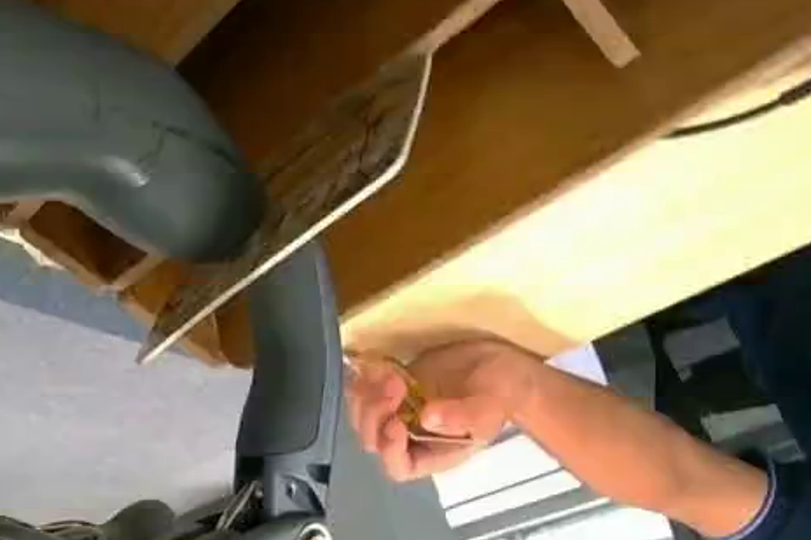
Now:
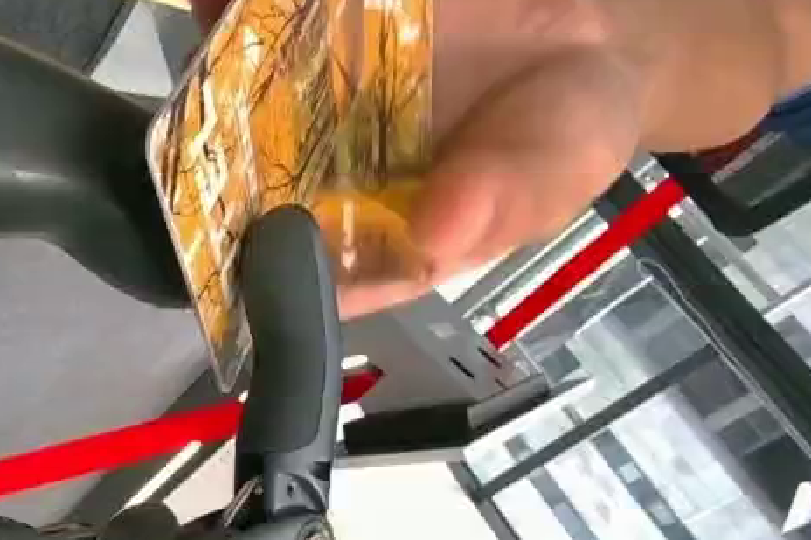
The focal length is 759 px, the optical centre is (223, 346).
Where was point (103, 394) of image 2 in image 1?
[118, 485]
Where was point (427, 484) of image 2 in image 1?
out of view
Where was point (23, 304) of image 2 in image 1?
[76, 386]
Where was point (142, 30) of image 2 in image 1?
hidden
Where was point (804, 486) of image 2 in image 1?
out of view
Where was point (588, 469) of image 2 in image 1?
out of view
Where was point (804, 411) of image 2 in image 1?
out of view
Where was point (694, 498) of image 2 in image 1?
out of view
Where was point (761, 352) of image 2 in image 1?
out of view
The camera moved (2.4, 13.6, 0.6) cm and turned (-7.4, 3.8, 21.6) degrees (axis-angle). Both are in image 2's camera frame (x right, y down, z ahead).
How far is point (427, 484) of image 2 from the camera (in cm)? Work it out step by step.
Same point in image 1: out of view, so can't triangulate
Estimated depth ≈ 383.8 cm
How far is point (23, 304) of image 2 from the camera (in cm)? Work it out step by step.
Same point in image 1: (76, 386)
Lens distortion: small
Corrected for the turn = (76, 386) rotated by (7.4, -3.8, -21.6) degrees = (32, 351)
Parallax in y = 351 − 304 = 47 px
Pixels from centre = 351 − 346 = 5 px
Depth = (focal length × move down − pixels from centre × move ahead) / parallax = (759 × 13.6 − 5 × 0.6) / 47 = (10322.4 − 3) / 47 = 10319.4 / 47 = 219.6 cm
